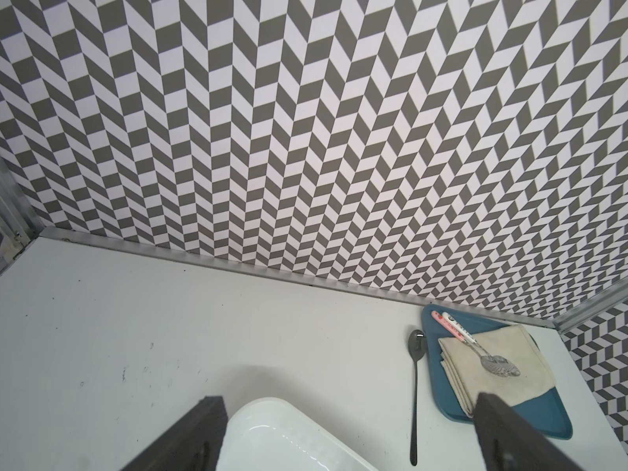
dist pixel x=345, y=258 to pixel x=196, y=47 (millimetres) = 371
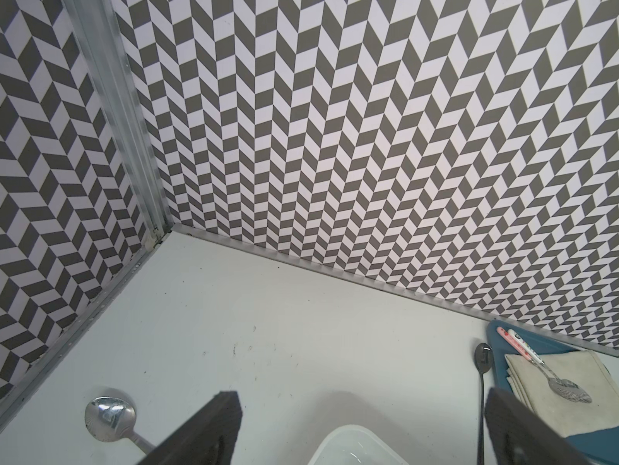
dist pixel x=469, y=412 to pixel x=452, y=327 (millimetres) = 156
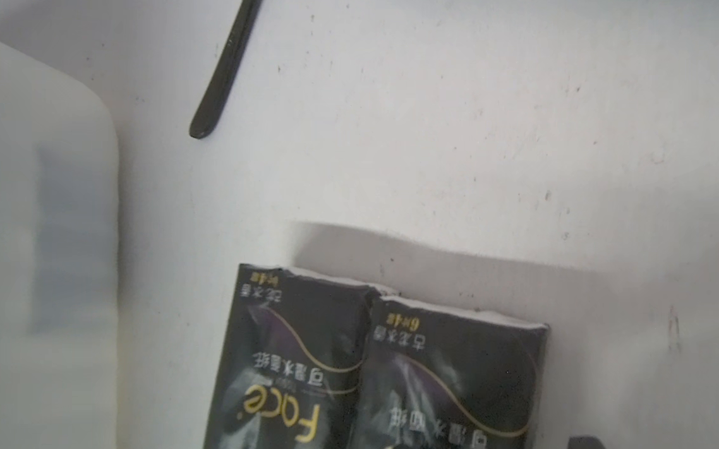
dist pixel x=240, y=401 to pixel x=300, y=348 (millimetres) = 23
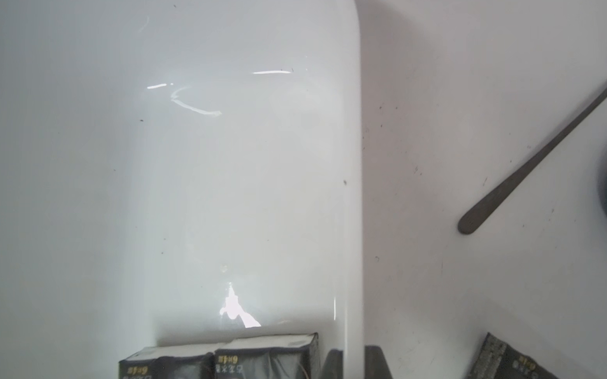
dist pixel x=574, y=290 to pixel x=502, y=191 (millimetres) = 74
